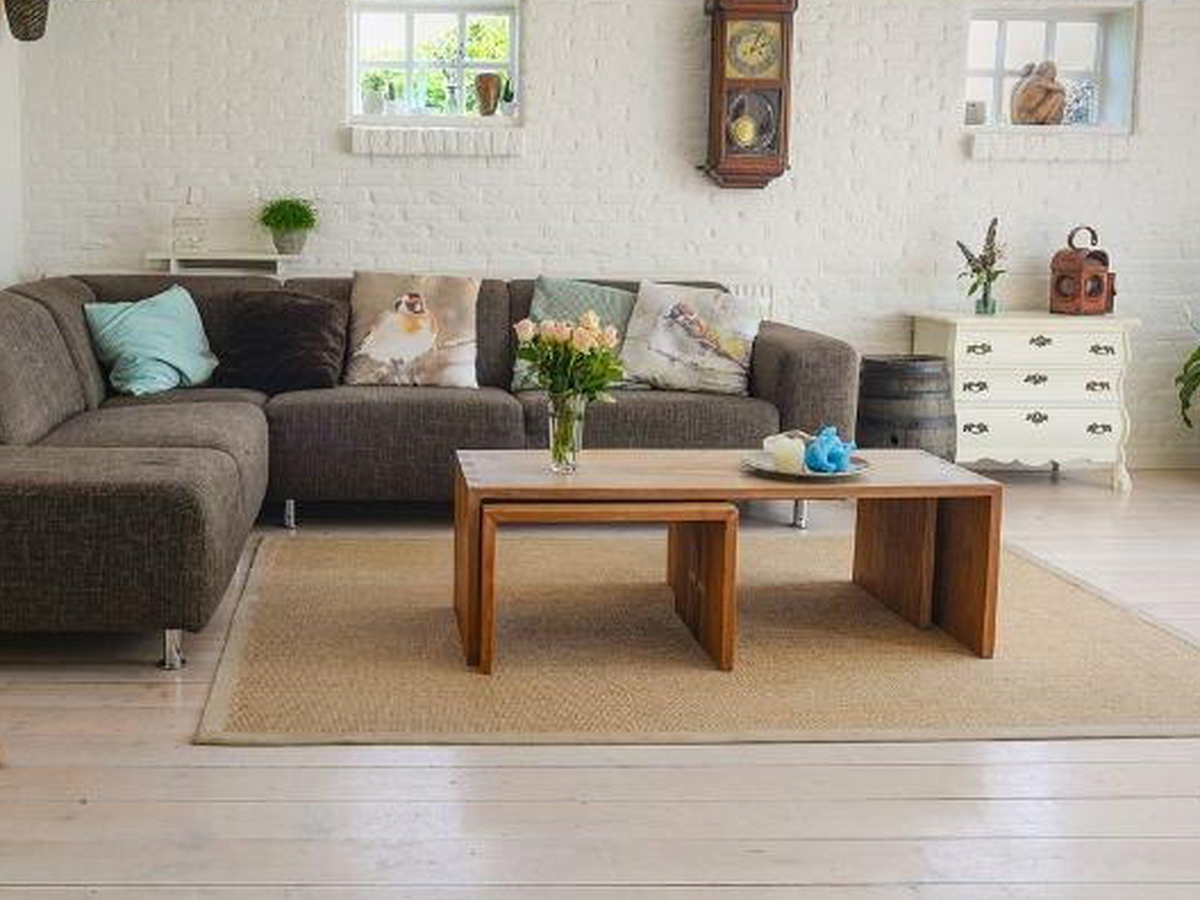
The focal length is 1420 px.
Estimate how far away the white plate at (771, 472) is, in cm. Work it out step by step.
Edges: (742, 465), (868, 471)
Real size ≈ 33.3 cm
Size in pixels = √((868 − 742)² + (471 − 465)²) = 126 px
Depth = focal length × real size / size in pixels = 1420 × 33.3 / 126 = 375.3 cm
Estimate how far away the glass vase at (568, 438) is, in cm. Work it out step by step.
Edges: (570, 392), (559, 473)
Real size ≈ 20.9 cm
Size in pixels = √((570 − 559)² + (473 − 392)²) = 82 px
Depth = focal length × real size / size in pixels = 1420 × 20.9 / 82 = 361.9 cm
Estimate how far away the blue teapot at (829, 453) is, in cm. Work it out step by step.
Edges: (805, 450), (854, 450)
Real size ≈ 12.8 cm
Size in pixels = 854 − 805 = 49 px
Depth = focal length × real size / size in pixels = 1420 × 12.8 / 49 = 370.9 cm
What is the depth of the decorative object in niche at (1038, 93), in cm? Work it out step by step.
Edges: (1042, 60), (1042, 126)
Real size ≈ 29.4 cm
Size in pixels = 126 − 60 = 66 px
Depth = focal length × real size / size in pixels = 1420 × 29.4 / 66 = 632.5 cm
